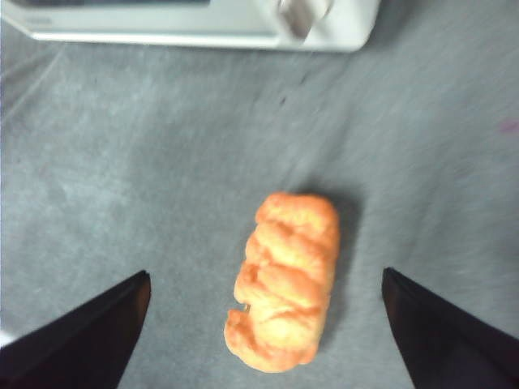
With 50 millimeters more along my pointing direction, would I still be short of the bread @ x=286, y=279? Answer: Yes.
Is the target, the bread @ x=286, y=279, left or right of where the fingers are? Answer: For the bread @ x=286, y=279, it's right.
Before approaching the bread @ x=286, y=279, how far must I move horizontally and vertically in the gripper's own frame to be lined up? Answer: Move 11 millimeters to the right and 48 millimeters down.
